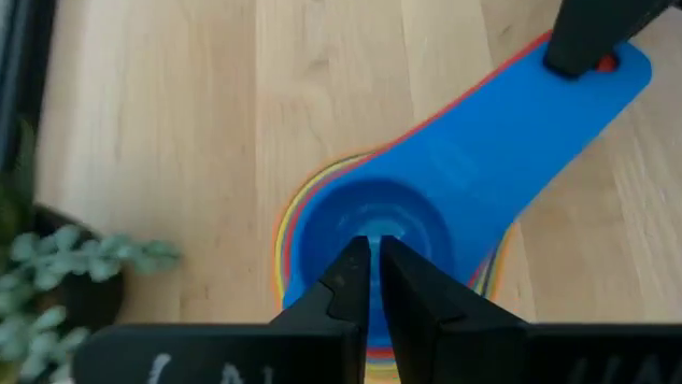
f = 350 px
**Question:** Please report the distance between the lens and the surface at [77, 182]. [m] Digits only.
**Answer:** 0.24

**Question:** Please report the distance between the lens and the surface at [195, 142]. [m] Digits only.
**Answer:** 0.23

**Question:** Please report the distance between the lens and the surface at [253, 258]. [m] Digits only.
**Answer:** 0.20

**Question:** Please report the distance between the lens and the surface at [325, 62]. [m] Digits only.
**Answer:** 0.22

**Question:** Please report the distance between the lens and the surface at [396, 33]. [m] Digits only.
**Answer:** 0.22

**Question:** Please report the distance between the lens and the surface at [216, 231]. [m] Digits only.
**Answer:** 0.21

